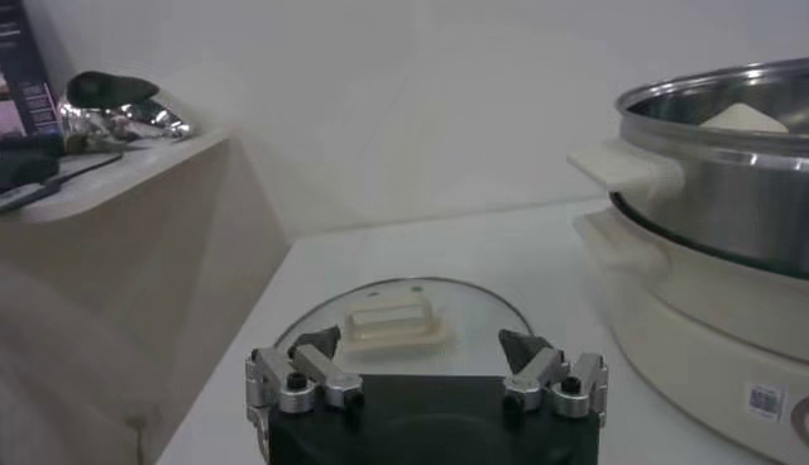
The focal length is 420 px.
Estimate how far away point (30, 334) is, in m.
0.884
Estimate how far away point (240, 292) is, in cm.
80.9
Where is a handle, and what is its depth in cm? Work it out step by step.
Position in the image: (627, 169)
Endpoints: (579, 152), (680, 190)
Span in pixels = √((680 − 579)² + (190 − 152)²) = 108 px
Actual span ≈ 7.4 cm
Distance from the camera = focal length × actual span ÷ span in pixels = 420 × 7.4 ÷ 108 = 28.8 cm
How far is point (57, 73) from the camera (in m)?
0.660
